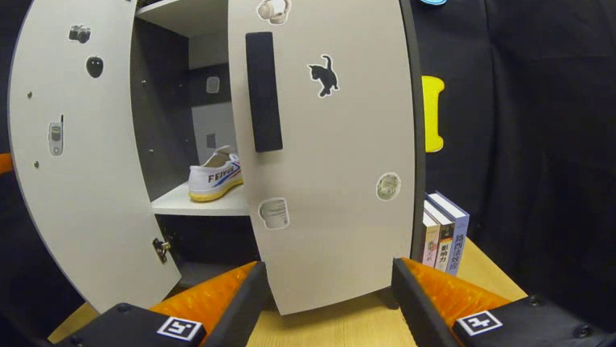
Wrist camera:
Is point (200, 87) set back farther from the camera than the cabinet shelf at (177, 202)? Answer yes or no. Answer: yes
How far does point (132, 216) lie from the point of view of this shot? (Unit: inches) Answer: 14.9 inches
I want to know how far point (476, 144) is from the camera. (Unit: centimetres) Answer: 90.2 centimetres
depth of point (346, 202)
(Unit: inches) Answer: 14.7 inches
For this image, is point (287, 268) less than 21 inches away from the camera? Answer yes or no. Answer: yes
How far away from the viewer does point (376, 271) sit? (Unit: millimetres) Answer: 432 millimetres
